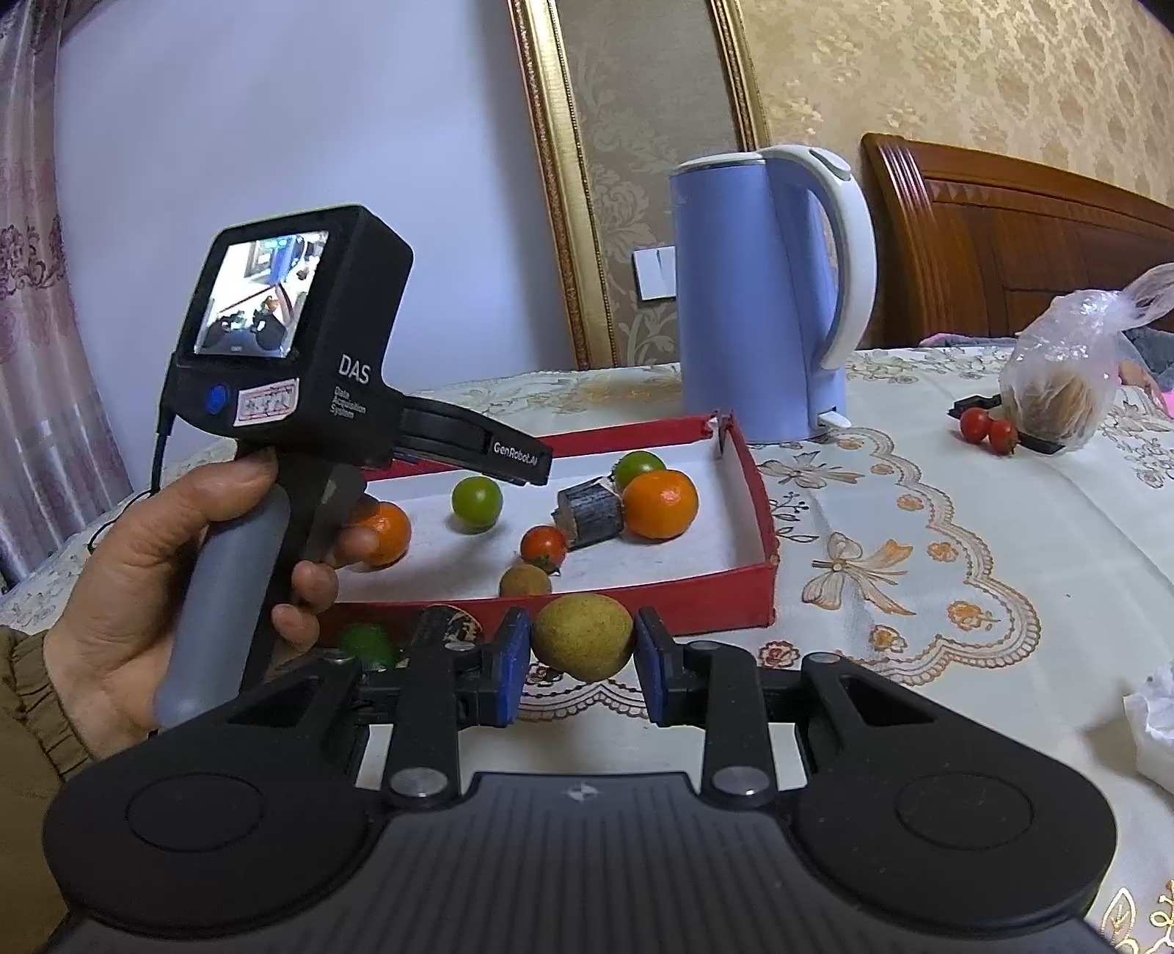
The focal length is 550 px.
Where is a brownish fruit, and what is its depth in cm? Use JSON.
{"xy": [582, 635], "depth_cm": 12.8}
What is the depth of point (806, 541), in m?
0.29
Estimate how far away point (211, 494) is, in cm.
14.5
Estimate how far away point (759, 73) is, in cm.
78.3
